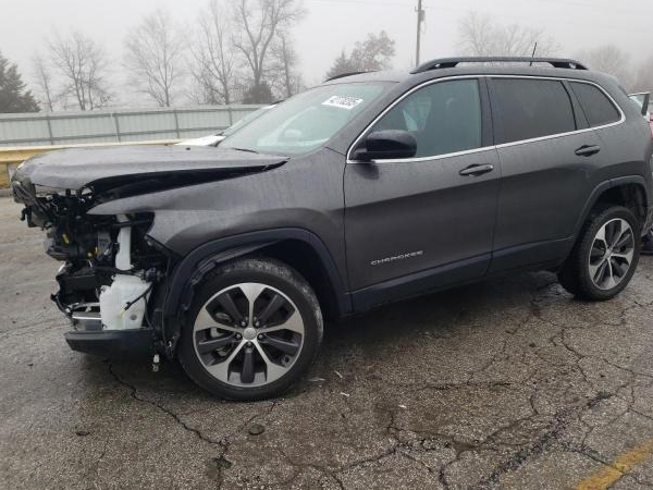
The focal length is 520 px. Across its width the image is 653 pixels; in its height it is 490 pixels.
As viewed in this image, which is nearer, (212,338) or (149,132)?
(212,338)

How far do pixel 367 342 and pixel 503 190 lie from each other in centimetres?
136

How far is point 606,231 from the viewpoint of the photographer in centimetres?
396

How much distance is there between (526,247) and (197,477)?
256 centimetres

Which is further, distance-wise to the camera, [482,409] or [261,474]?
[482,409]

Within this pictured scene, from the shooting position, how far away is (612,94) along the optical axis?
4029 millimetres

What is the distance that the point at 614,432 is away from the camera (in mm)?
2456

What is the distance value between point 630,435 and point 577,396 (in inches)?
14.1

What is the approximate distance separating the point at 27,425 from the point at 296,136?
2181 millimetres

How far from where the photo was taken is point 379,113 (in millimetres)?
3028

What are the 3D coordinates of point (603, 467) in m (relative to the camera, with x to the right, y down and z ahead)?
(1.20, 0.96, 2.23)

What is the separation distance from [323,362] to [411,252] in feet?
2.92

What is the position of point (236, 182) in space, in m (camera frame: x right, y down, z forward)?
(-0.46, -0.32, 2.63)

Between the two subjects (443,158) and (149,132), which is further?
(149,132)

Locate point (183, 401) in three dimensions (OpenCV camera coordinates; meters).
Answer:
(-0.78, 0.85, 2.82)

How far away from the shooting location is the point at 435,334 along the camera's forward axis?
3.60m

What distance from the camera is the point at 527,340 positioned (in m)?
3.50

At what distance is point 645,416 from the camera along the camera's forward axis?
2.58 m

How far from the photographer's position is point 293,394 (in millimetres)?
2878

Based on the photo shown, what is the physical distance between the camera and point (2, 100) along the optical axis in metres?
43.5

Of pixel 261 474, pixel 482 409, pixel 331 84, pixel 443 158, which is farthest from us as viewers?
pixel 331 84

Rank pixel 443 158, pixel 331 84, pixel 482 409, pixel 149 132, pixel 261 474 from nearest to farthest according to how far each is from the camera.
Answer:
pixel 261 474, pixel 482 409, pixel 443 158, pixel 331 84, pixel 149 132

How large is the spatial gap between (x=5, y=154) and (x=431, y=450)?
14781 millimetres
